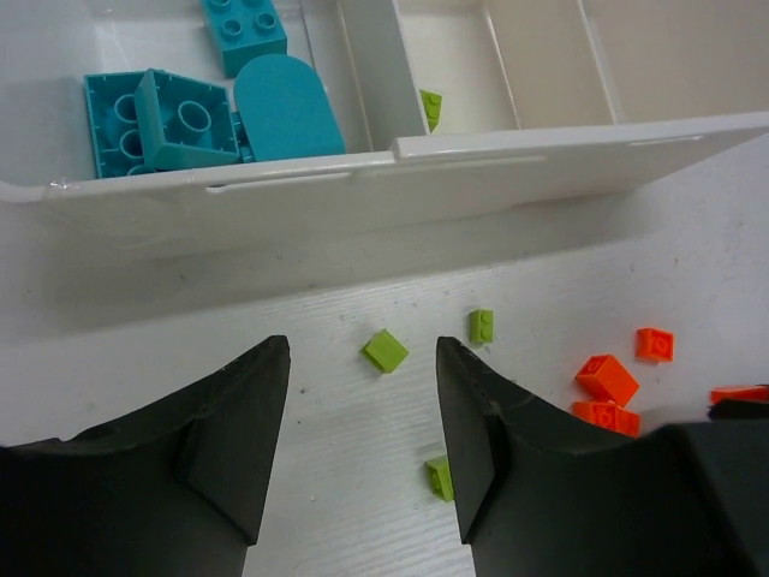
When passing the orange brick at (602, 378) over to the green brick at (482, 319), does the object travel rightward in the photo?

No.

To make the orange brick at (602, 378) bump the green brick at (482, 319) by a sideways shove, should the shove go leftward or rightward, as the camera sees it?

Leftward.

